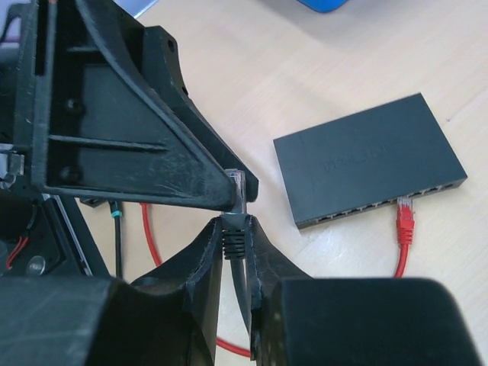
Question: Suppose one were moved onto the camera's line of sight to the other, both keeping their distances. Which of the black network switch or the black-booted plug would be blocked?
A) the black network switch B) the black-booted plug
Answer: A) the black network switch

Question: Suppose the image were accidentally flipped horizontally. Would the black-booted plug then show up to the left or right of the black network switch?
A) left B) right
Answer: B) right

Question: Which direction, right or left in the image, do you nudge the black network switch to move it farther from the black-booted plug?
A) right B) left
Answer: A) right

